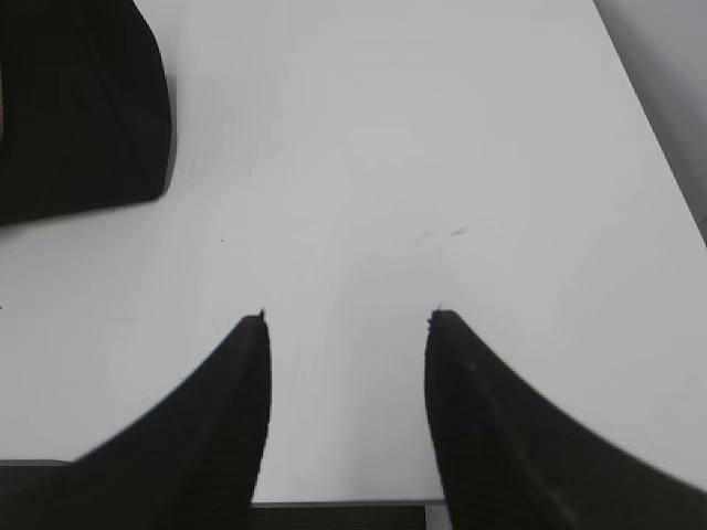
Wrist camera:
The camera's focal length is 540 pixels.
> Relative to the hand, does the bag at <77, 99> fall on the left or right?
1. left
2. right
1
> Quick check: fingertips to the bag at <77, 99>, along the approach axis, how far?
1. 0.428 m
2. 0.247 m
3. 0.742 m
2
